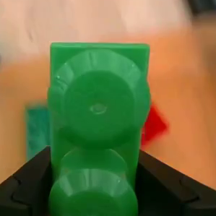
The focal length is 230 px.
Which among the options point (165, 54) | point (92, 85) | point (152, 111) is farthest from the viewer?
point (165, 54)

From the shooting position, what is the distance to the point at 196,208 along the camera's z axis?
0.057 meters

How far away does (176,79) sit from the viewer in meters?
0.237

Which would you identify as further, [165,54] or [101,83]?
[165,54]

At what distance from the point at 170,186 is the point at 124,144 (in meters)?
0.018

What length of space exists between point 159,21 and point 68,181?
0.758 feet

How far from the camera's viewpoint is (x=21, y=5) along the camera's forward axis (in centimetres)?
27.1

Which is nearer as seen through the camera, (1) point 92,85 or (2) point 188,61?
(1) point 92,85

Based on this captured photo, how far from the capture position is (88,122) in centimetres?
6.6

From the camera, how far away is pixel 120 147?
3.06 inches

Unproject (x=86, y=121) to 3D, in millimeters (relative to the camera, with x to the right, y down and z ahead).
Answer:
(-6, 4, 66)

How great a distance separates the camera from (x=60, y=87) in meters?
0.066

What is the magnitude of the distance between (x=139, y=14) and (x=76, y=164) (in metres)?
0.226

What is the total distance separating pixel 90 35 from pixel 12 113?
11.9 centimetres

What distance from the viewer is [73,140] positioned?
7.0 centimetres

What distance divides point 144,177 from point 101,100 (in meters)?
0.032

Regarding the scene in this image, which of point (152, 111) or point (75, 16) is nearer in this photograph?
point (152, 111)

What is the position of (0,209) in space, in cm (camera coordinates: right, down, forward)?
(-1.8, 1.7, 3.6)

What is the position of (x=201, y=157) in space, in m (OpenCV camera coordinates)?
(0.080, 0.044, 0.220)

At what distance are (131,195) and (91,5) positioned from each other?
244 mm

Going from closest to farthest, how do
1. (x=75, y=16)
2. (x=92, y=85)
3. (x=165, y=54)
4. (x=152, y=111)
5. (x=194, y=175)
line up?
(x=92, y=85)
(x=152, y=111)
(x=194, y=175)
(x=165, y=54)
(x=75, y=16)

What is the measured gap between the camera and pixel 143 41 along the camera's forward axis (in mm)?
252

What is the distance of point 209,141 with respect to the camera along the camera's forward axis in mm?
223
